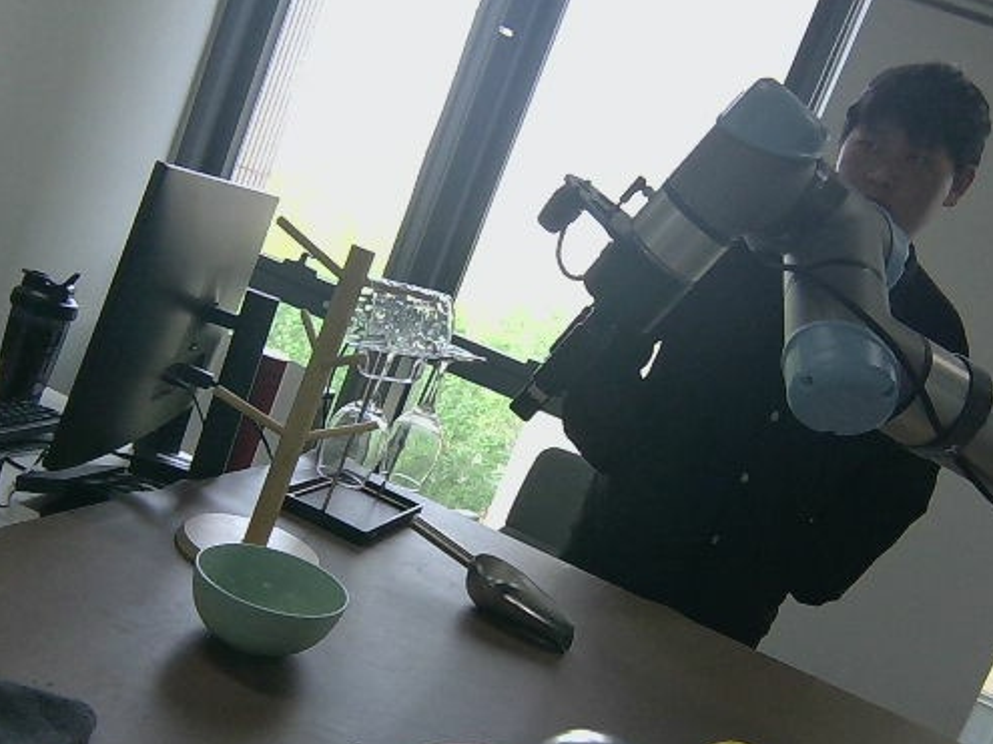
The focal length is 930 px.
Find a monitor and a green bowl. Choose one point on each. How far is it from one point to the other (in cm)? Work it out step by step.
Monitor: at (199, 227), depth ≈ 102.2 cm
Green bowl: at (263, 614), depth ≈ 73.3 cm
Difference across the image ≈ 39.3 cm
Depth difference = 102.2 - 73.3 = 28.9 cm
Total distance = √(difference across the image² + depth difference²) = √(39.3² + 28.9²) = 48.8 cm
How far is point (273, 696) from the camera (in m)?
0.729
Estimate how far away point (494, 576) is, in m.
1.066
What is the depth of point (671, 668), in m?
1.136
